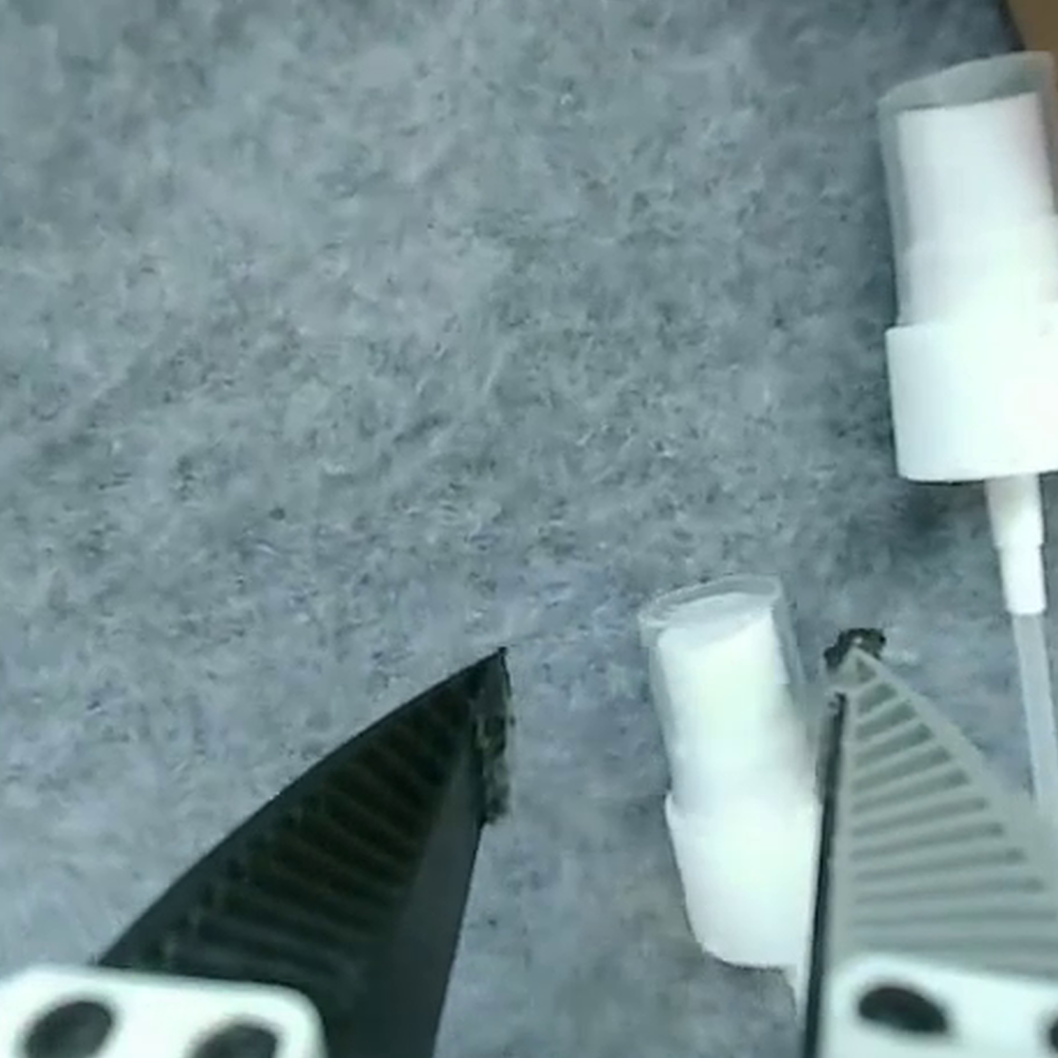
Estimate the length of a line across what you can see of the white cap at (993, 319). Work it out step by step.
Real size ≈ 5.8 cm
Opposite edges: (956, 68), (1037, 614)
Size in the image = √((1037 - 956)² + (614 - 68)²) = 552 px
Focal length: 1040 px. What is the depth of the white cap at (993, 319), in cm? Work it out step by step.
Depth = focal length · real size / size in the image = 1040 · 5.8 / 552 = 10.9 cm
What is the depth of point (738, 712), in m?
0.12
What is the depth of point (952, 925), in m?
0.08
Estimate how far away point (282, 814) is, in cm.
10.2
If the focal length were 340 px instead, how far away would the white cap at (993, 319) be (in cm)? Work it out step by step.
Depth = focal length · real size / size in the image = 340 · 5.8 / 552 = 3.6 cm
